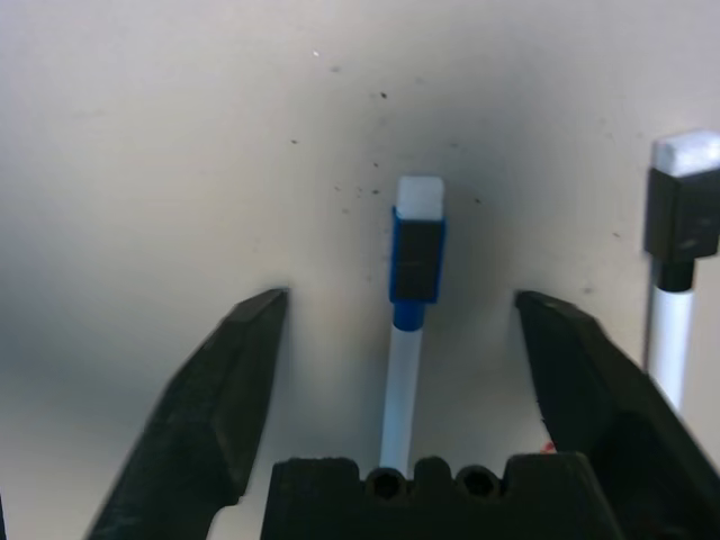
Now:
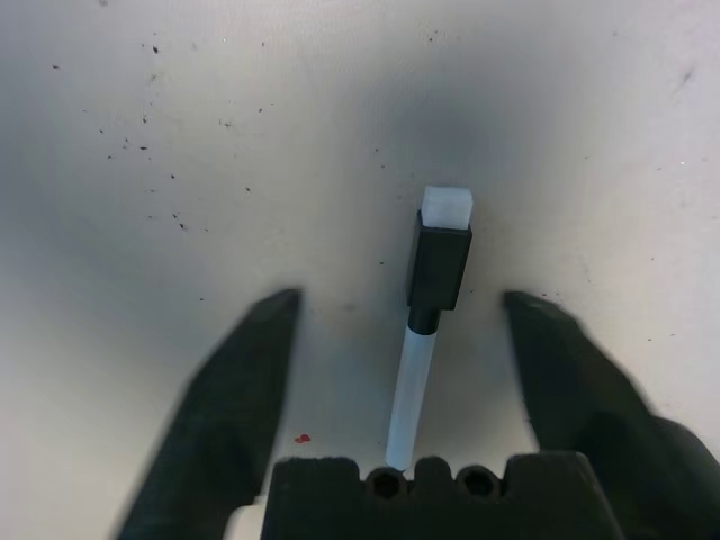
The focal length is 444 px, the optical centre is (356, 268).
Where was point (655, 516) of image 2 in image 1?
on the gripper
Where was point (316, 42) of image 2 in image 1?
[547, 35]
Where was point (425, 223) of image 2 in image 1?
[681, 176]
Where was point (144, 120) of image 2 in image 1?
[386, 163]
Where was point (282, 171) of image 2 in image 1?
[521, 171]
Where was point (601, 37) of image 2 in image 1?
out of view
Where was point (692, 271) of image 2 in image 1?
out of view
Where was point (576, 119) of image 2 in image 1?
out of view
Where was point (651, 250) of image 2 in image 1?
out of view
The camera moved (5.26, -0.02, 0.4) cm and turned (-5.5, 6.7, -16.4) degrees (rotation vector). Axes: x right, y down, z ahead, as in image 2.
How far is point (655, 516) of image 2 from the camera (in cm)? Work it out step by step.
In image 1: it moves with the camera, so can't triangulate
Estimated depth ≈ 6.5 cm
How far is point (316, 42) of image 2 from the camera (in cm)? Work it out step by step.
In image 1: (547, 35)
Lens distortion: small
Corrected for the turn = (547, 35) rotated by (5.5, -6.7, 16.4) degrees = (559, 50)
Disparity in x = 559 - 316 = 243 px
Pixels from centre = 559 - 356 = 203 px
Depth = (focal length * move right - pixels from centre * move ahead) / disparity = (444 * 5.26 - 203 * 0.4) / 243 = (2335.44 - 81.2) / 243 = 2254.24 / 243 = 9.3 cm
